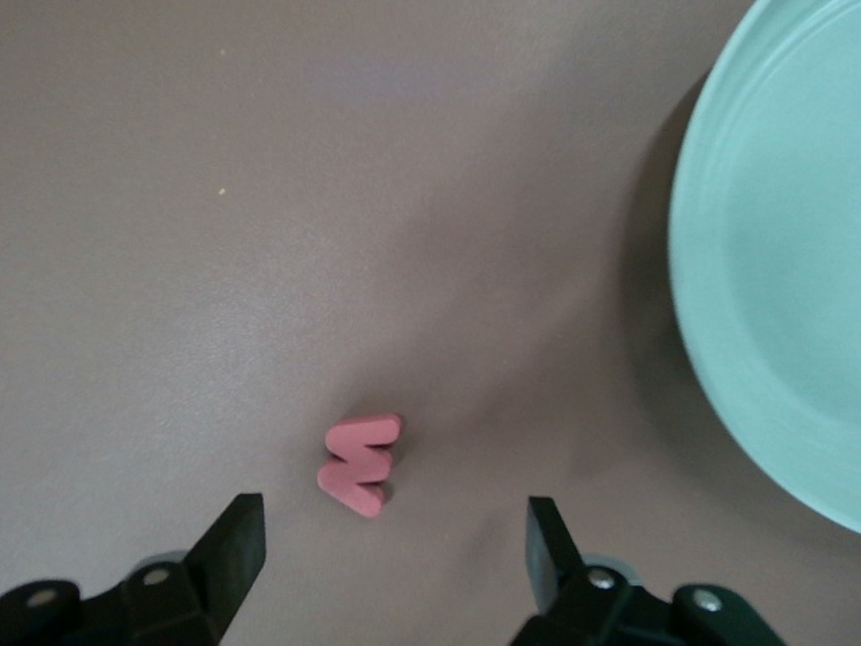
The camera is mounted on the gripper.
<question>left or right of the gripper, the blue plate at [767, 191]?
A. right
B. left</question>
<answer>A</answer>
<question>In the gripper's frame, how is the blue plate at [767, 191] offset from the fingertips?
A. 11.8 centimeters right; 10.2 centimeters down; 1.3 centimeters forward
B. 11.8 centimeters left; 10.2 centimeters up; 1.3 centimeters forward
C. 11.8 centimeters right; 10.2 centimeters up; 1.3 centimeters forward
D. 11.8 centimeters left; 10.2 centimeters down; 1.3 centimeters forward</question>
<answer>C</answer>
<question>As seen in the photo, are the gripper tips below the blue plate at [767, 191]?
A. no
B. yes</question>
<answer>B</answer>
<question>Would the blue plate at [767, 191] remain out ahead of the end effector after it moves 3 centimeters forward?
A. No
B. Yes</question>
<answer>A</answer>
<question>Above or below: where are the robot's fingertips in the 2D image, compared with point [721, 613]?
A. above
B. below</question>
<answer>A</answer>
